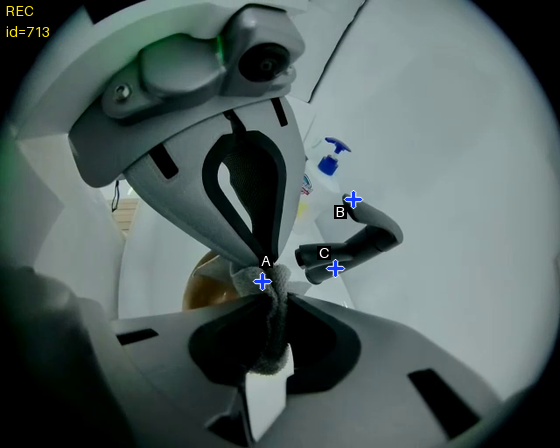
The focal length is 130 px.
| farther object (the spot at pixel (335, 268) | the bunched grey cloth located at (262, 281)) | The spot at pixel (335, 268) |
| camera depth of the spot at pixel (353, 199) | 109 mm |
